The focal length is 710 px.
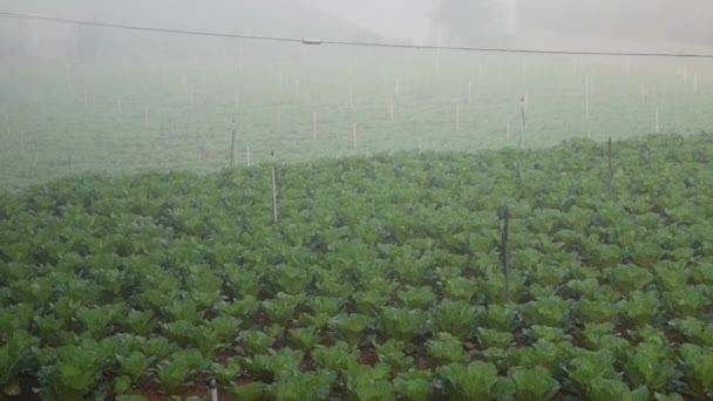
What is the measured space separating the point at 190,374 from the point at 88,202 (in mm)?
7706

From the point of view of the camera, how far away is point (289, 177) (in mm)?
13492

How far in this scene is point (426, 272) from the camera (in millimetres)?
8250

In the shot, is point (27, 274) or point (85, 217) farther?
point (85, 217)

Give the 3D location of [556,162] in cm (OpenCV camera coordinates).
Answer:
(406, -77, 1436)

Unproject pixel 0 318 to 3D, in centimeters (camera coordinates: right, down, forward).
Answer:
(-310, 103, 616)

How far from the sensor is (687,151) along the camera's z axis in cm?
1457

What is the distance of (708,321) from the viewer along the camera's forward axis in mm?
6621

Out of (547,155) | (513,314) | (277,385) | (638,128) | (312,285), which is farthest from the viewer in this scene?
(638,128)

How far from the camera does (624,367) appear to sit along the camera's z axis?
212 inches

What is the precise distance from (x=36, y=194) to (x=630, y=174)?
1114cm

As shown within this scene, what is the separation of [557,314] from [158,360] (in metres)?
3.54

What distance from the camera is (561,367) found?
17.9ft

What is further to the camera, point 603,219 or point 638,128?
point 638,128

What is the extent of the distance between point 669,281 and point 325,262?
3736 millimetres

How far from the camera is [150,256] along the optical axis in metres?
8.49

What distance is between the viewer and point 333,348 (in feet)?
18.7

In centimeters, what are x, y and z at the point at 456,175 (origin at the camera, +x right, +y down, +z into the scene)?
(195, -49, 1375)

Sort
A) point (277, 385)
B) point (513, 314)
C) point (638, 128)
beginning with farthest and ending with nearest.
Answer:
point (638, 128), point (513, 314), point (277, 385)

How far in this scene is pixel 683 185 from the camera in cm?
1177

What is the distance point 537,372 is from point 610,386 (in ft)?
1.64

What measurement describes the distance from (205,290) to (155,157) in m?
17.9

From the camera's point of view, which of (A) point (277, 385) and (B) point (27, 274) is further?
(B) point (27, 274)
